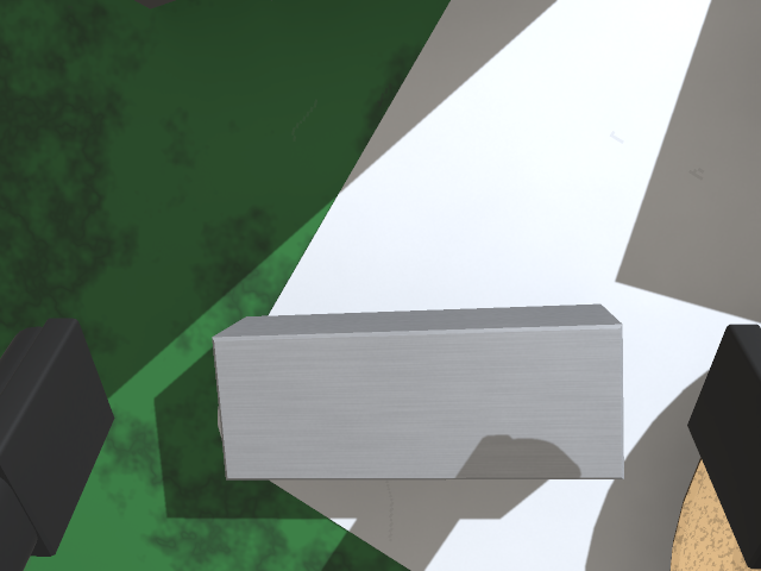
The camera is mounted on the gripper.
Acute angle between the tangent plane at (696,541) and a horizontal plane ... 34°
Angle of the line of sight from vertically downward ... 11°
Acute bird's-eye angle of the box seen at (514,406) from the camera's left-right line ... 3°
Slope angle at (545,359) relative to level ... 0°
